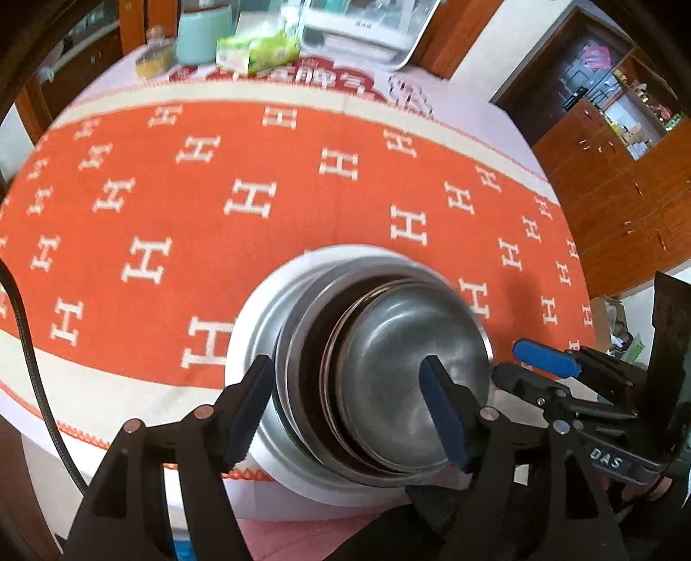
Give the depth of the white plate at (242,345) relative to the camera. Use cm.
The camera is 18.3 cm from the white plate at (242,345).

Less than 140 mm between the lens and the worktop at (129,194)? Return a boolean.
False

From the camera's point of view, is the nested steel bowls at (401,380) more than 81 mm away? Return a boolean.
True

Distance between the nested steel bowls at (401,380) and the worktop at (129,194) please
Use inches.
Looks like 12.6 in.

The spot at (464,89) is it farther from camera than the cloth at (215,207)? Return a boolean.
True

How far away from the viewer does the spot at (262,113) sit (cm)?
Roughly 29.2 cm from the viewpoint.

